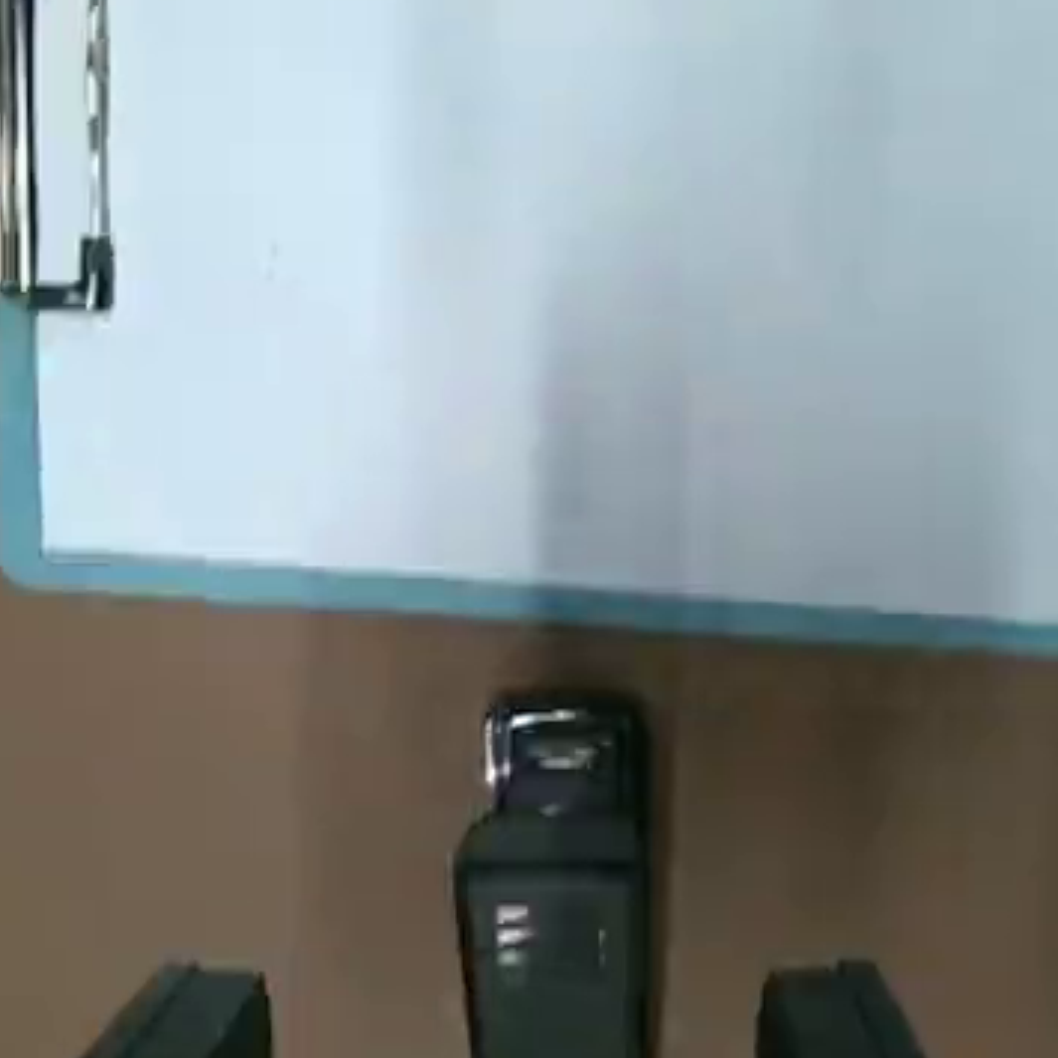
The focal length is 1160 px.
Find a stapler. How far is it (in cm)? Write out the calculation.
Location: (558, 1020)
Edges: (467, 985), (655, 982)
Span in pixels = sqrt((655 - 467)^2 + (985 - 982)^2) = 188 px
True span ≈ 3.4 cm
Depth = focal length * true span / span in pixels = 1160 * 3.4 / 188 = 21.0 cm
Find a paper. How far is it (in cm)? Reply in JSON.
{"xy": [722, 239], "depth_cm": 25.2}
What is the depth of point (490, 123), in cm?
24.8
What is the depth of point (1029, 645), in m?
0.270
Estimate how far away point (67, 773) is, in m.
0.278
